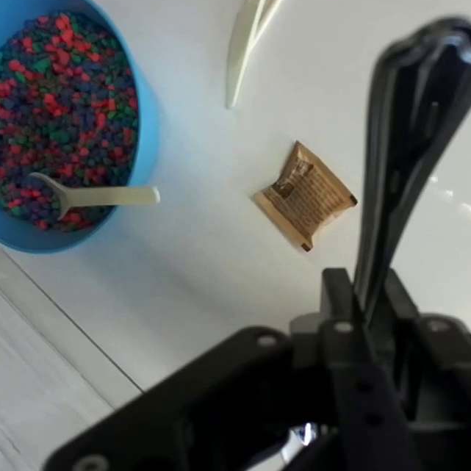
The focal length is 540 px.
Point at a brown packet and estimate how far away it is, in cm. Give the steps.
Pixel: (306, 199)
Opposite edges: (276, 223), (329, 169)
Apparent size = √((329 - 276)² + (223 - 169)²) = 76 px
True size ≈ 5.0 cm
Depth = focal length · true size / apparent size = 540 · 5.0 / 76 = 35.5 cm
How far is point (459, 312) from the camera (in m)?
0.331
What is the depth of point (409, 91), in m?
0.122
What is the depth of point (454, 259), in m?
0.328
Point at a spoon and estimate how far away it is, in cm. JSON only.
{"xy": [77, 197], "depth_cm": 35.4}
